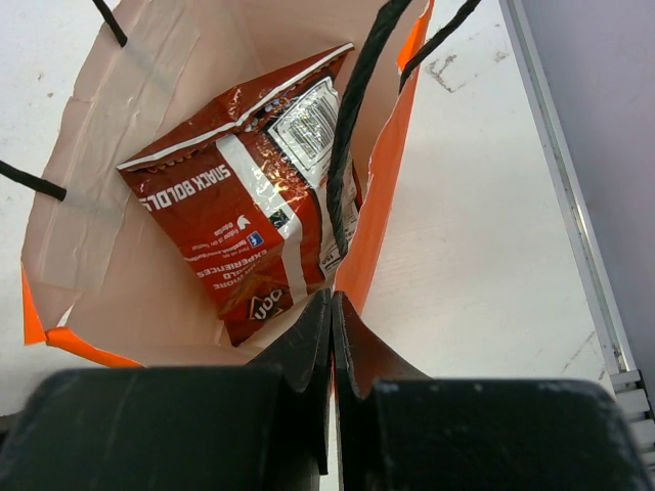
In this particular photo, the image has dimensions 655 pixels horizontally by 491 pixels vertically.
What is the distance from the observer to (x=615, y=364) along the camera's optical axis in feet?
1.338

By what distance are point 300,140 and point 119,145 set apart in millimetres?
97

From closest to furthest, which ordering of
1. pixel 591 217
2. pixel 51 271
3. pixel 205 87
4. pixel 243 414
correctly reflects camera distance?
pixel 243 414 < pixel 51 271 < pixel 205 87 < pixel 591 217

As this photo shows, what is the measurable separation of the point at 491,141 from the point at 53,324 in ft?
1.419

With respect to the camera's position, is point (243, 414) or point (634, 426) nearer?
point (243, 414)

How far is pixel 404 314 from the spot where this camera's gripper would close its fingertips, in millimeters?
270

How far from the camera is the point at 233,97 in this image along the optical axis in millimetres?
232

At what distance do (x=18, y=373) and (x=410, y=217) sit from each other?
16.67 inches

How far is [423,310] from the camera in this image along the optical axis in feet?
1.336

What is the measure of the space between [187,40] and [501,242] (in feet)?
1.130

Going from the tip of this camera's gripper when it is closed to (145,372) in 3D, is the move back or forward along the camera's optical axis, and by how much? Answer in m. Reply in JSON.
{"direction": "back", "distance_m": 0.116}

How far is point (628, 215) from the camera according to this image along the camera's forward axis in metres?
0.408

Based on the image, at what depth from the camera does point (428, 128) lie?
44.6cm

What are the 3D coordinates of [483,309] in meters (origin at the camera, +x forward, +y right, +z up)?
(0.408, 0.150, -0.058)

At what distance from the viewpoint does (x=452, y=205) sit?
429 mm

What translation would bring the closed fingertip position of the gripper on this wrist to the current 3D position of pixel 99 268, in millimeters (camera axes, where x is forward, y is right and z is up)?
(32, -106, 10)

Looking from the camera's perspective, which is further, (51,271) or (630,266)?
(630,266)

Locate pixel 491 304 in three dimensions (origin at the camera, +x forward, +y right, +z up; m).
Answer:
(0.409, 0.159, -0.053)

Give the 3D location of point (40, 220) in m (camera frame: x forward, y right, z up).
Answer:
(0.152, -0.113, 0.012)

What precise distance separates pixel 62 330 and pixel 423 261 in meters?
0.333

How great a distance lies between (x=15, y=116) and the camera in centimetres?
44.6

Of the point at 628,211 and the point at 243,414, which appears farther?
the point at 628,211

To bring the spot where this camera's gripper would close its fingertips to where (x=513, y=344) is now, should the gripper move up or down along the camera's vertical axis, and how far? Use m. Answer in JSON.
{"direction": "down", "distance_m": 0.075}

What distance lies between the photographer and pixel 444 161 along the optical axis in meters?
0.439

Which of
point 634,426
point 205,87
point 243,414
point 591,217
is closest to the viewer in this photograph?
point 243,414

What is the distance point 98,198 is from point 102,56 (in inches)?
2.40

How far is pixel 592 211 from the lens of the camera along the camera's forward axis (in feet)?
1.491
